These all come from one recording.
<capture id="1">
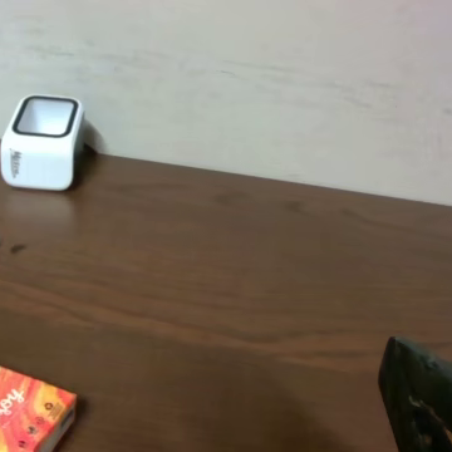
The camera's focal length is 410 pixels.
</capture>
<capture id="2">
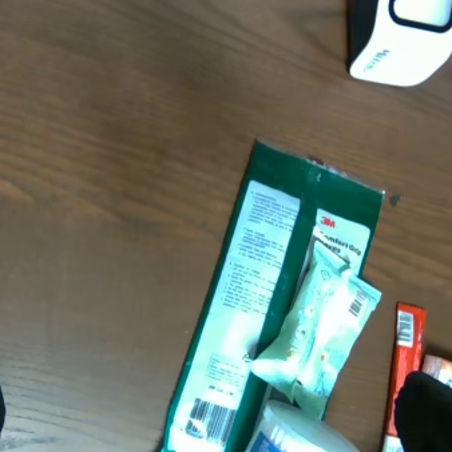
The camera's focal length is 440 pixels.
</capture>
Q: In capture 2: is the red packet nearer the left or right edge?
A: right
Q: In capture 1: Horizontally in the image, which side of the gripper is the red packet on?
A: left
